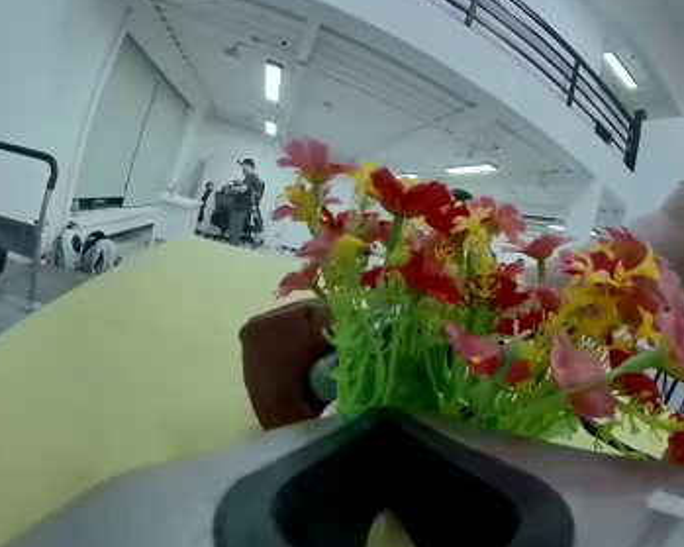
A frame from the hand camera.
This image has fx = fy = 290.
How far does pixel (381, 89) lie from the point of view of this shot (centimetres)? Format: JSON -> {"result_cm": 326}
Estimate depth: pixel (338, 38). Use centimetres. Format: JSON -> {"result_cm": 245}
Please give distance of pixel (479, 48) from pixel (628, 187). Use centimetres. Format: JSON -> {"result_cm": 294}
